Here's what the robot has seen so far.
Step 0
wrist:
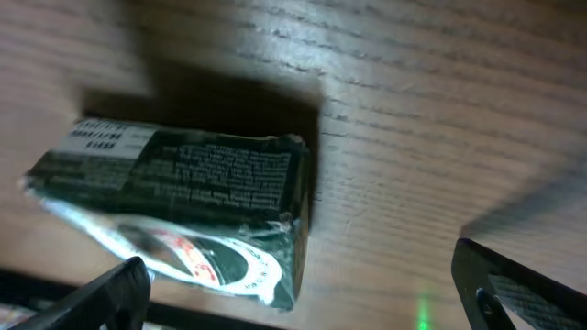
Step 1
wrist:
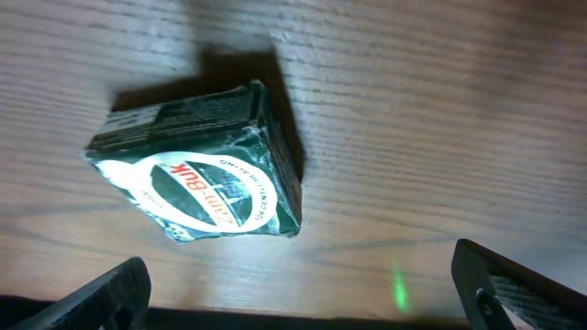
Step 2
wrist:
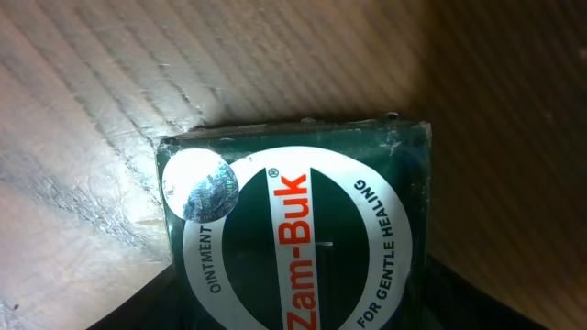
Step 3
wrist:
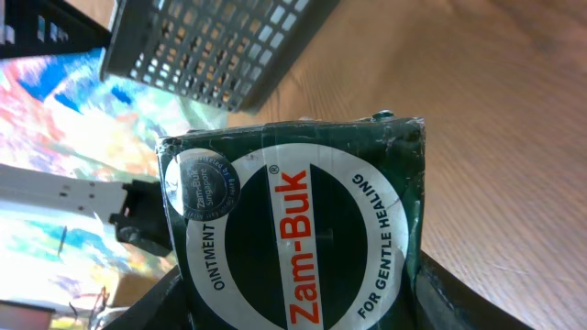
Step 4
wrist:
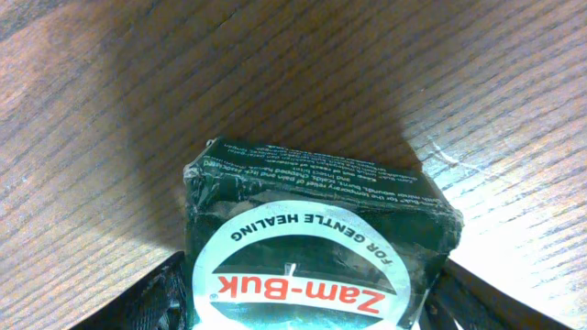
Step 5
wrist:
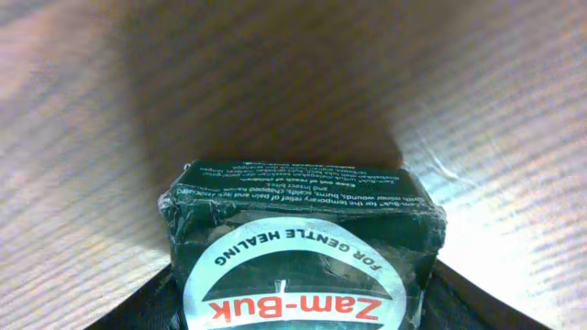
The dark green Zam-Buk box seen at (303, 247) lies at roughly 6.5 cm from the camera.
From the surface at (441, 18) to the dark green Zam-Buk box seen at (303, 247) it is 6.6 cm.
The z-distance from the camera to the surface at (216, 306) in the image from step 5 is 7.0 cm.
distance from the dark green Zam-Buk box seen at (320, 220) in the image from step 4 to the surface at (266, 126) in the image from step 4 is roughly 3.3 cm
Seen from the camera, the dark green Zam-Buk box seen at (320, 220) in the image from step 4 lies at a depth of 6.6 cm.
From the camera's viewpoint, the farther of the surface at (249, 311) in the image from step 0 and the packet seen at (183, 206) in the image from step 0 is the surface at (249, 311) in the image from step 0.
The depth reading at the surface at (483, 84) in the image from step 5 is 7.9 cm.
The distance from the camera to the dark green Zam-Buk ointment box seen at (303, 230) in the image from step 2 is 6.8 cm.
